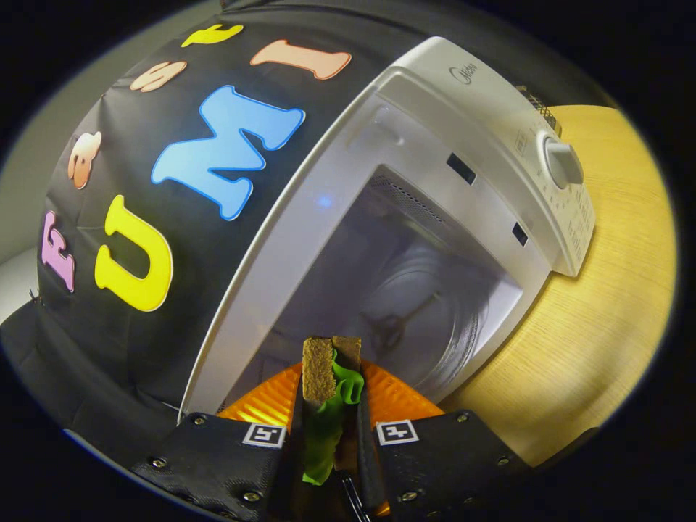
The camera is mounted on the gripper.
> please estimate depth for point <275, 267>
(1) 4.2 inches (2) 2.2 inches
1
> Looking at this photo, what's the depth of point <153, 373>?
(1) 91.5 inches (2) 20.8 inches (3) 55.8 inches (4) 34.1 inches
2
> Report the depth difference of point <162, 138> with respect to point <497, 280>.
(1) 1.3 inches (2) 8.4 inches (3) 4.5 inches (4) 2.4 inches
2
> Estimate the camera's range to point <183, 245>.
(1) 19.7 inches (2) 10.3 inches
1
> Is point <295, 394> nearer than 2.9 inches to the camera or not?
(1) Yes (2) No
2
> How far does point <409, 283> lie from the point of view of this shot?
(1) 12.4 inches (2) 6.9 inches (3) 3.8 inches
1
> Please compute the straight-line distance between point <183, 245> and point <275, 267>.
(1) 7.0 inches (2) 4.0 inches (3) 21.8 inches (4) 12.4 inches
3
